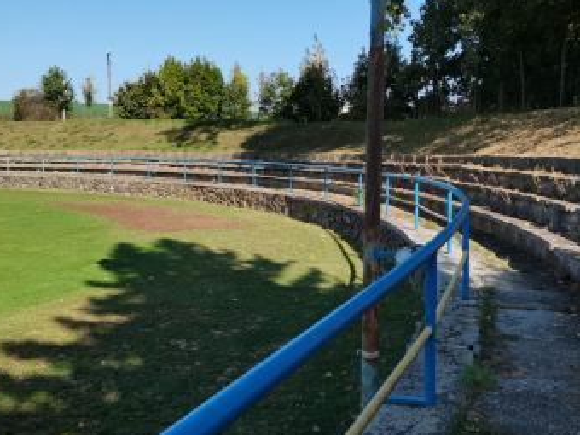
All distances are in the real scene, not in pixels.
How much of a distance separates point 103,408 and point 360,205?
36.9 ft

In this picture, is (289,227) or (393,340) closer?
(393,340)

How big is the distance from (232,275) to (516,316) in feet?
15.6

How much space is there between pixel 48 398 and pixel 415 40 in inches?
1214

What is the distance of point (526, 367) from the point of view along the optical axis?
4898mm

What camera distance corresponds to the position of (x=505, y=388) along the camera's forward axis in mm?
4485

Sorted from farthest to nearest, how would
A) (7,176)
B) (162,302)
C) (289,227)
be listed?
(7,176) → (289,227) → (162,302)

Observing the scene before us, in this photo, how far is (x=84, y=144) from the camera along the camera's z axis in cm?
3815

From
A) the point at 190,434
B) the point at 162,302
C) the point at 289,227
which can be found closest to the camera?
the point at 190,434

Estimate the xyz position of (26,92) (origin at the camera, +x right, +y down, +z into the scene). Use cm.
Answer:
(-2152, -1018, 5771)

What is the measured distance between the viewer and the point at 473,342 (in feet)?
17.0

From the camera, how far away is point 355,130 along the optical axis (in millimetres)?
27878

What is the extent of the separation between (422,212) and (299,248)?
3.65 m

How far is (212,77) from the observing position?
194 ft

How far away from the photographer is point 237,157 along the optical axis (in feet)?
96.3

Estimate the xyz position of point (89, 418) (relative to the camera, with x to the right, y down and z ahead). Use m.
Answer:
(-1.41, 1.42, 5.02)

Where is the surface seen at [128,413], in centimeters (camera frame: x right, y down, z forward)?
(-116, 141, 511)

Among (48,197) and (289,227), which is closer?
(289,227)

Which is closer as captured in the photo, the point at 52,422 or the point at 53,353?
the point at 52,422

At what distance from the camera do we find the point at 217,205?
73.6 feet

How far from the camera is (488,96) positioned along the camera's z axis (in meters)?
33.4

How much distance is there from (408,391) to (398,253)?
34.5 inches

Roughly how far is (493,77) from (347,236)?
20.2 m
